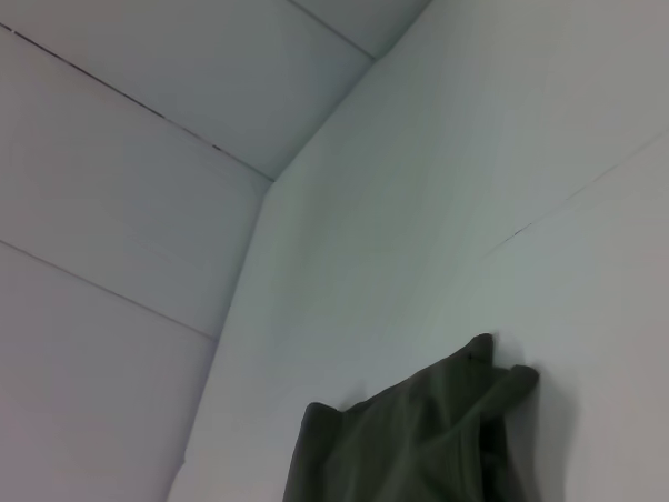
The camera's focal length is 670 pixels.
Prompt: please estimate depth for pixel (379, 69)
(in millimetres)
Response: 1096 millimeters

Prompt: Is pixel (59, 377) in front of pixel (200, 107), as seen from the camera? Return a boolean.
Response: true

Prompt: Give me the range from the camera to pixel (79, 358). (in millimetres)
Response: 1048 millimeters

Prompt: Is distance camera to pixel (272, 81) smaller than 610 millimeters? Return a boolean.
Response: false

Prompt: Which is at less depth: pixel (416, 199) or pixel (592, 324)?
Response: pixel (592, 324)

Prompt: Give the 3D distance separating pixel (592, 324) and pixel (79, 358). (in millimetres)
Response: 858 millimeters

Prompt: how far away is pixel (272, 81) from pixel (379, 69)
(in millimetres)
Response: 213 millimeters

